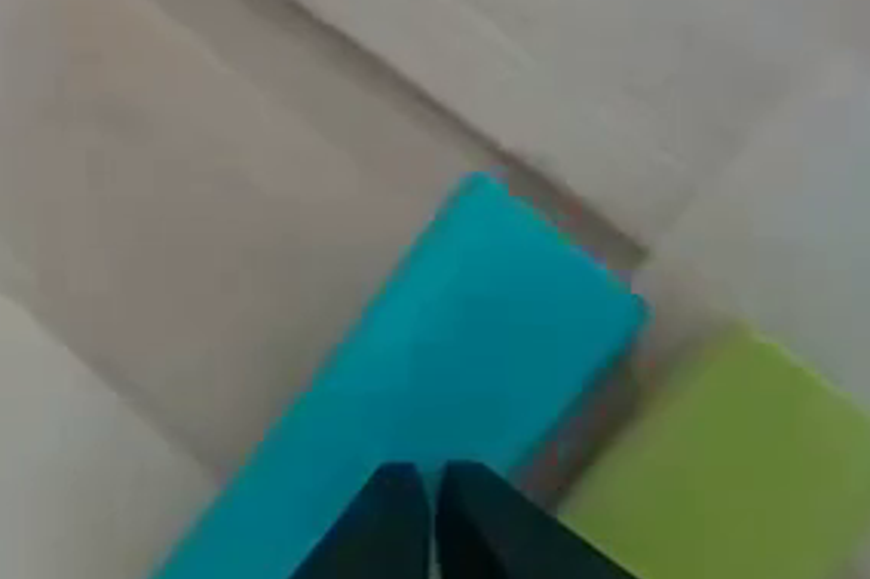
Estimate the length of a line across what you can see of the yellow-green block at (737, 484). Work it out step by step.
True span ≈ 2.5 cm
Opposite edges: (644, 407), (837, 568)
Span in pixels = √((837 - 644)² + (568 - 407)²) = 251 px
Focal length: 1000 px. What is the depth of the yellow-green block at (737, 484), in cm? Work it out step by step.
Depth = focal length · true span / span in pixels = 1000 · 2.5 / 251 = 10.0 cm
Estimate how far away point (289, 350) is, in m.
0.128
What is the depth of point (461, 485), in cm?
10.1
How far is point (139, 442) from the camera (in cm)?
13.4
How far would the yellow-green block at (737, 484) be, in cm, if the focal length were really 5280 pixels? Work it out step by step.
Depth = focal length · true span / span in pixels = 5280 · 2.5 / 251 = 52.6 cm
